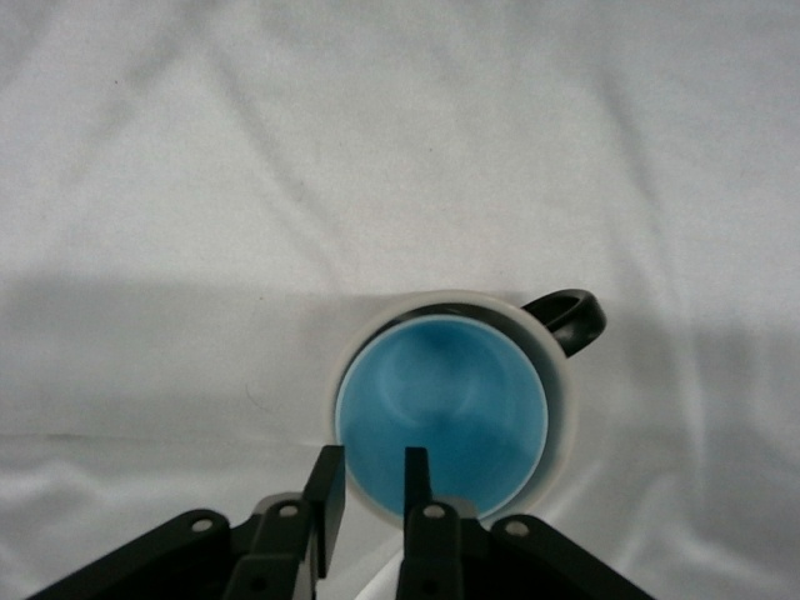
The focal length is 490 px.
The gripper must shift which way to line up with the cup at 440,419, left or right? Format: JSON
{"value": "right"}
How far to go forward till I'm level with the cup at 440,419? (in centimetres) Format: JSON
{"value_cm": 6.4}
